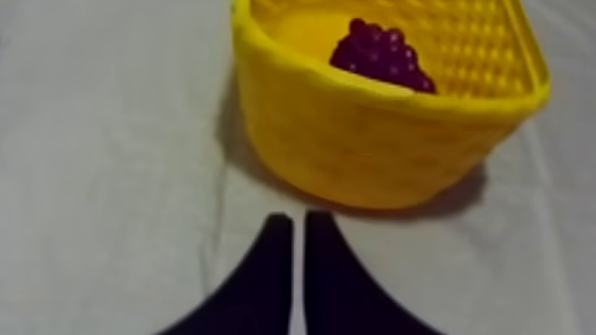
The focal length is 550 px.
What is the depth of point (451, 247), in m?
0.32
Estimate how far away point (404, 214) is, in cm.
33.5
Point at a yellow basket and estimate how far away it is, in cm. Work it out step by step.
Position in the image: (371, 144)
Endpoints: (233, 8), (528, 114)
Size in pixels = √((528 − 233)² + (114 − 8)²) = 313 px
Physical size ≈ 16.2 cm
Distance = focal length × physical size ÷ size in pixels = 550 × 16.2 ÷ 313 = 28.5 cm
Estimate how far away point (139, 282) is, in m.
0.27
